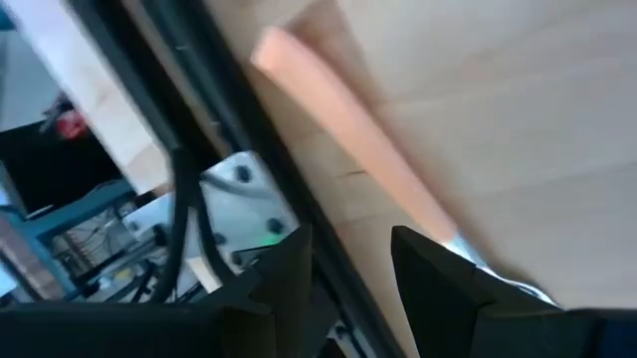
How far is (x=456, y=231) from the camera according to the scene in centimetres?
14.9

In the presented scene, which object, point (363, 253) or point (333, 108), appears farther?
point (363, 253)

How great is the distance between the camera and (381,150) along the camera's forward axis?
14.2 cm

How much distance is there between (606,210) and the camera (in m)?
0.114

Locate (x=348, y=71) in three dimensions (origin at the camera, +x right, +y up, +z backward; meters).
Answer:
(0.012, 0.048, -0.140)

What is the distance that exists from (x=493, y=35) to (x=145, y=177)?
27.2 centimetres

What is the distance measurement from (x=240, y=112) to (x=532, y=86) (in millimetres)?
128

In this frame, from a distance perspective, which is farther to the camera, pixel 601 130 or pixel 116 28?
pixel 116 28

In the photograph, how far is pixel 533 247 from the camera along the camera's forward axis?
0.134 meters

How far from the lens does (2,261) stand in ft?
3.502

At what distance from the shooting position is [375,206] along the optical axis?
167mm

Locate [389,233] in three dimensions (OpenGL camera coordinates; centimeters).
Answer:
(3.6, -2.7, -17.1)

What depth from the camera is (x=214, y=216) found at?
202 millimetres

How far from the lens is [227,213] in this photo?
0.198m

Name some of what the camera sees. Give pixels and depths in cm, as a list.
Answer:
- tan-handled fork (359, 139): 14.3 cm

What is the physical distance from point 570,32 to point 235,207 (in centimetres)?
17.1

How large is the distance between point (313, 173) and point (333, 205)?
0.022 meters

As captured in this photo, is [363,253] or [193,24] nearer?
[193,24]
